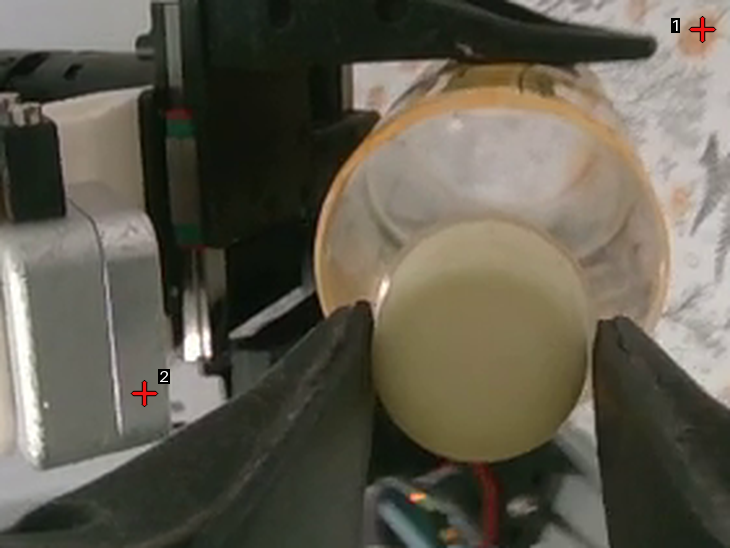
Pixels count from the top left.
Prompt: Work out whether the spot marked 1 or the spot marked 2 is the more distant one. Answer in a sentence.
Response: Given the spot marked 1 and the spot marked 2, the farther one from the lens is the spot marked 1.

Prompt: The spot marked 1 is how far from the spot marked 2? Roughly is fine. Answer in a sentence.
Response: The direct distance between the spot marked 2 and the spot marked 1 works out to 381 millimeters.

